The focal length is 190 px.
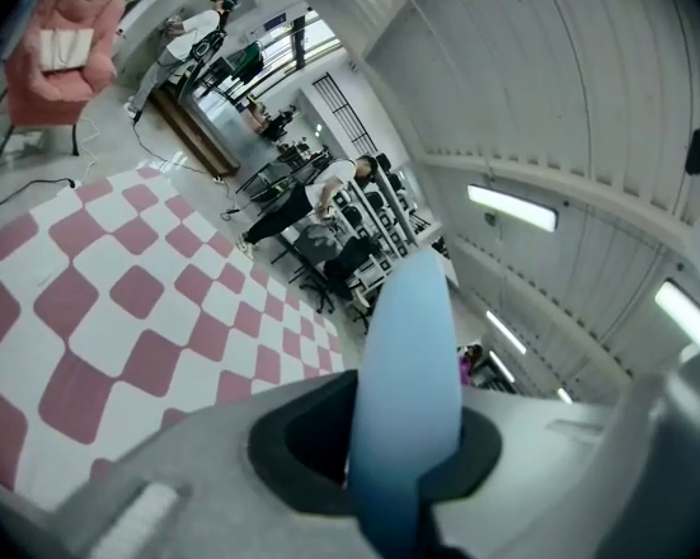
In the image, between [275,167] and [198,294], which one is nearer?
[198,294]

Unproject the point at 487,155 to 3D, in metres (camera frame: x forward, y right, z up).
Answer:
(1.819, 1.700, 1.571)

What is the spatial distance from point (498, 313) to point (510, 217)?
280.3 cm

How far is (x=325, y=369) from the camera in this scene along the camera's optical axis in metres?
0.55

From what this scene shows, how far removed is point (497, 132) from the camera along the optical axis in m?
1.45

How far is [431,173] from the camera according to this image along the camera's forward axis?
10.765 feet

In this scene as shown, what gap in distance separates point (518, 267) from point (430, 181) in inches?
91.75

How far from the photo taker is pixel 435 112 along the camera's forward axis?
81.12 inches

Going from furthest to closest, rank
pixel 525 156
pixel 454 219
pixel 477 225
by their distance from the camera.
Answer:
pixel 454 219 → pixel 477 225 → pixel 525 156

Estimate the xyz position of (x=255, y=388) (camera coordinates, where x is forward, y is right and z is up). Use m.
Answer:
(0.318, -0.180, -0.205)

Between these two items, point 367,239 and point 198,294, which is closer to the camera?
point 198,294

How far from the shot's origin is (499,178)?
1.88 metres

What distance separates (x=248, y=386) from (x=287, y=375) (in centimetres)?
11.3

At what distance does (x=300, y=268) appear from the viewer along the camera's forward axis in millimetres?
2862

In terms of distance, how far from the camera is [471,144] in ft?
6.28

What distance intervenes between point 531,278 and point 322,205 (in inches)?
131.52

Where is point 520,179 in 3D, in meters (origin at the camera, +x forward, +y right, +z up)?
(1.408, 1.726, 1.032)

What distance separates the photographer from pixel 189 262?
0.34 meters

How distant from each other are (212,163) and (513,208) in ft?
11.93

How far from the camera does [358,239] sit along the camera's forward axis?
283.4 centimetres

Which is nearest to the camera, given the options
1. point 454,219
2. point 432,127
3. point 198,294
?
point 198,294

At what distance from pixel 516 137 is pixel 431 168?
2.03 meters

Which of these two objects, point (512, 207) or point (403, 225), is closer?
point (512, 207)
